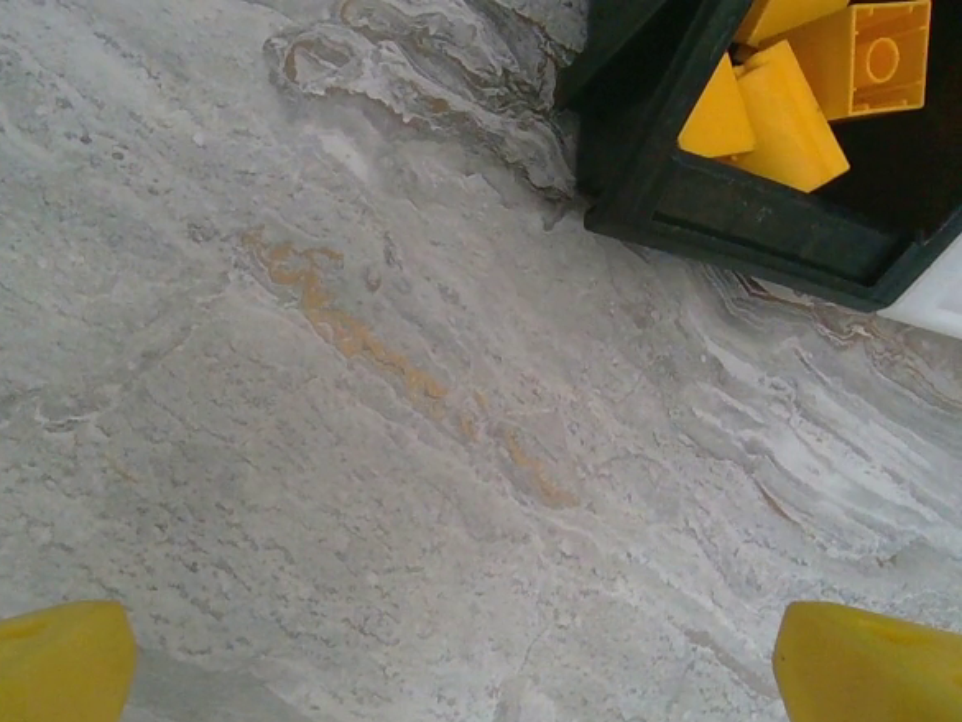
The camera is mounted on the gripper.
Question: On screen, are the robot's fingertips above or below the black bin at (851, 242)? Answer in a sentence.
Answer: In the camera image, the robot's fingertips are below the black bin at (851, 242).

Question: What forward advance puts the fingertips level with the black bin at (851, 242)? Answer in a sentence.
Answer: The remaining forward travel before the fingers are even with the black bin at (851, 242) is 13.7cm.

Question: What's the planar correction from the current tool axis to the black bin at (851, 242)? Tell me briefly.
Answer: You'd move 12.7cm right and 2.8cm up.

